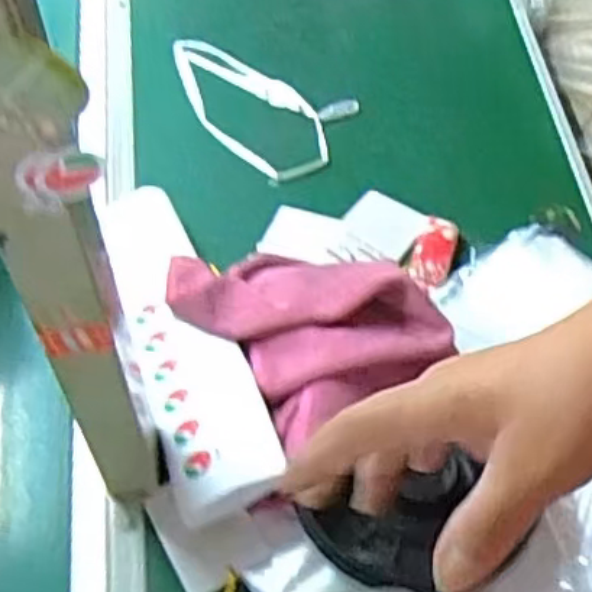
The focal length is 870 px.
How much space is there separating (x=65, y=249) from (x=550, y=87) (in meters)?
0.512

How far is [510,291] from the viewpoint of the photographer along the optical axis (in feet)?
1.916

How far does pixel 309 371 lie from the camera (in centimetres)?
51.0

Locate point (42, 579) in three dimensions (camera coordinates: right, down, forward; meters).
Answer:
(-0.147, 0.165, 0.498)

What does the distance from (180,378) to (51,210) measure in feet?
0.779

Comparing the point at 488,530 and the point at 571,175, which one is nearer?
the point at 488,530

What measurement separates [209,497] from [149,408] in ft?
0.237

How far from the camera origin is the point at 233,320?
0.525 metres

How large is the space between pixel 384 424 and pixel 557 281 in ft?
0.987

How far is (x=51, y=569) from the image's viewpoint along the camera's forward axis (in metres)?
0.504

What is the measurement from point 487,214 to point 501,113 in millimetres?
113

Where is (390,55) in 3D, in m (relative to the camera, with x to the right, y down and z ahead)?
(0.078, -0.198, 0.740)

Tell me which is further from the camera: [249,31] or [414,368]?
[249,31]

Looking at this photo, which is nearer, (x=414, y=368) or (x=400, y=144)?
(x=414, y=368)

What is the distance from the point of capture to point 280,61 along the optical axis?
727mm

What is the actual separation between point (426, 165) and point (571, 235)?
0.119 meters

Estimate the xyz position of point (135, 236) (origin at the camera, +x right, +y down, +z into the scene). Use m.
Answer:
(-0.107, -0.039, 0.585)

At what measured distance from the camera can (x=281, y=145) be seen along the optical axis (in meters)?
0.667

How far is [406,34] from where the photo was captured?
29.73 inches

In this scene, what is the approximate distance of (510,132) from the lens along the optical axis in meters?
0.690

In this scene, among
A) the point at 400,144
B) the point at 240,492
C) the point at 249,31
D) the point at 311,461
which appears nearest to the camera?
the point at 311,461

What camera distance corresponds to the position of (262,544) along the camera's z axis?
47.9cm

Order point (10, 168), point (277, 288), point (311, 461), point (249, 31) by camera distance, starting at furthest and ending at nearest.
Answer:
point (249, 31) > point (277, 288) > point (311, 461) > point (10, 168)
